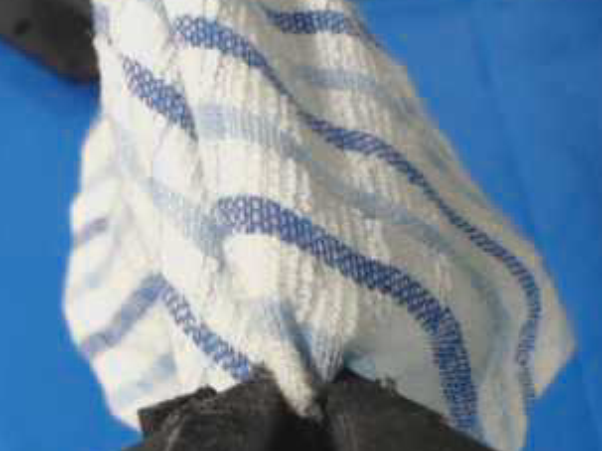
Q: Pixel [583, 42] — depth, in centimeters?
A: about 63.7 cm
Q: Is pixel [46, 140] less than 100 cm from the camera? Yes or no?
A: yes
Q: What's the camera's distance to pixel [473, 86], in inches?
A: about 24.6 in
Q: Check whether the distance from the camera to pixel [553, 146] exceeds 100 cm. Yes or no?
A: no
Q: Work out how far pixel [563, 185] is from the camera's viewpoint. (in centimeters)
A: about 60.6 cm
